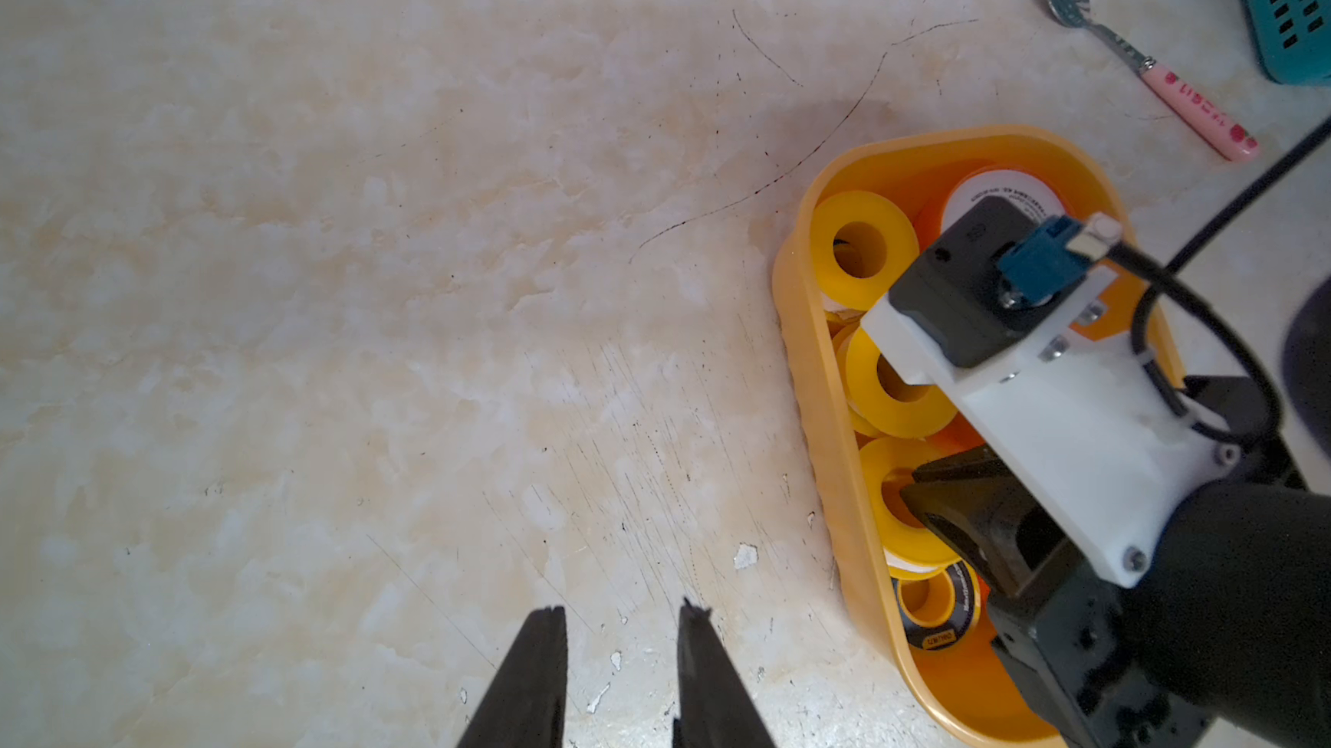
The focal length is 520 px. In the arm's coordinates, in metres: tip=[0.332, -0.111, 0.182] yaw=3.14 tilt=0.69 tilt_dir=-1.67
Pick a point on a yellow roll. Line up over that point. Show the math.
Yellow roll: pixel (862, 264)
Spot straight below the gripper: (585, 536)
Error right in the image ≈ 0.142 m
Error up in the image ≈ 0.126 m
Image right, in the arm's axes = (cos(yaw), sin(yaw)) = (cos(3.14), sin(3.14)) = (-1.000, 0.002)
Image up, in the arm's axes = (-sin(yaw), cos(yaw)) = (-0.002, -1.000)
Move = error right × image right + error up × image up = 0.142 × (-1.000, 0.002) + 0.126 × (-0.002, -1.000) = (-0.142, -0.126) m
Target = tip + move = (0.332, -0.111) + (-0.142, -0.126) = (0.190, -0.237) m
Distance to move = √((-0.142)² + (-0.126)²) = 0.190 m
Lined up before moving (within 0.02 m)? 0.190 ≥ 0.02, so no
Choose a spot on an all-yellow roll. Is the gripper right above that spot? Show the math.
All-yellow roll: pixel (918, 554)
Spot straight below the gripper: (585, 536)
Error right in the image ≈ 0.148 m
Error up in the image ≈ -0.006 m
Image right, in the arm's axes = (cos(yaw), sin(yaw)) = (cos(3.14), sin(3.14)) = (-1.000, 0.002)
Image up, in the arm's axes = (-sin(yaw), cos(yaw)) = (-0.002, -1.000)
Move = error right × image right + error up × image up = 0.148 × (-1.000, 0.002) + (-0.006) × (-0.002, -1.000) = (-0.148, 0.006) m
Target = tip + move = (0.332, -0.111) + (-0.148, 0.006) = (0.184, -0.105) m
Distance to move = √((-0.148)² + 0.006²) = 0.148 m
Lined up (within 0.02 m)? 0.148 ≥ 0.02, so no
